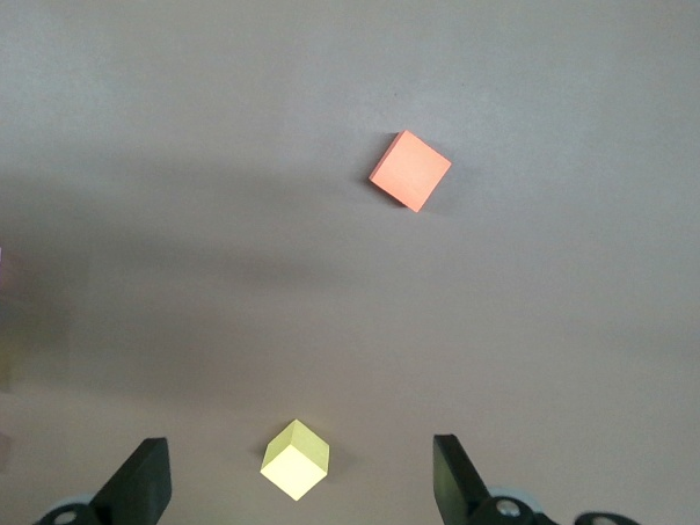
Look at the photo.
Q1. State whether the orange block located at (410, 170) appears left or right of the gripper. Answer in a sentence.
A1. To center on the orange block located at (410, 170), the arm must translate right.

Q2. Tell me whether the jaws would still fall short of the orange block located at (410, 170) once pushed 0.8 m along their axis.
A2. No

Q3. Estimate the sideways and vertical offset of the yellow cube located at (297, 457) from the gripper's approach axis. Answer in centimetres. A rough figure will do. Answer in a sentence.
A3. In the gripper's own frame, pointing the fingers straight at the yellow cube located at (297, 457) calls for a shift of 3 cm left and 21 cm down.

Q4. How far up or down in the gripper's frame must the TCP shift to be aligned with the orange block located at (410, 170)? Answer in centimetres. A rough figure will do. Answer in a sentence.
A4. The gripper's vertical error to the orange block located at (410, 170), expressed in its own frame, is 14 cm up.

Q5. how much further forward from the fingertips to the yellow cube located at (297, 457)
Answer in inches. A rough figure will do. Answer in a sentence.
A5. Measured along the approach axis, the fingertips are short of the yellow cube located at (297, 457) by 15 in.

